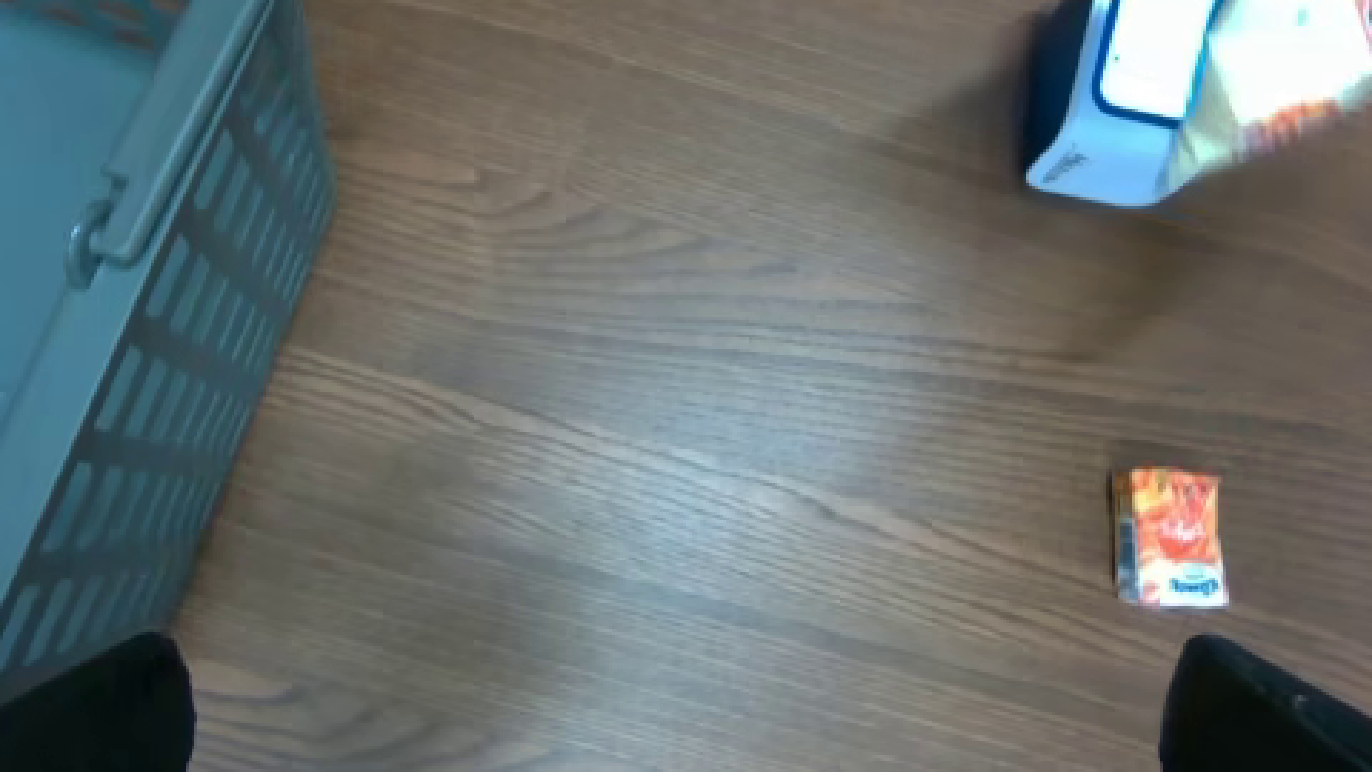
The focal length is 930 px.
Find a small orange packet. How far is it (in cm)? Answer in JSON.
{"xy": [1161, 498], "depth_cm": 51.1}
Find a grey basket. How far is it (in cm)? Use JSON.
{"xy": [38, 175], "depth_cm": 47.3}
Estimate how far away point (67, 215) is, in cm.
47.2
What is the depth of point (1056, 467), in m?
0.54
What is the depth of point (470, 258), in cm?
51.1
